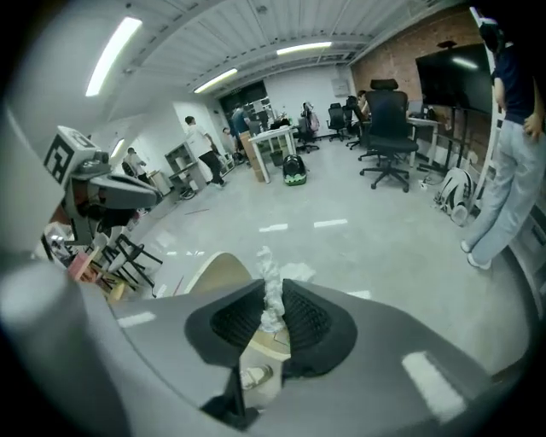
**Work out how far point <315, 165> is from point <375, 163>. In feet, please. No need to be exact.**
3

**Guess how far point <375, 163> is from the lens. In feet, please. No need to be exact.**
6

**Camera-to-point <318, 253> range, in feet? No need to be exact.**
3

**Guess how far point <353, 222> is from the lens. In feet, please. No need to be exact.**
3

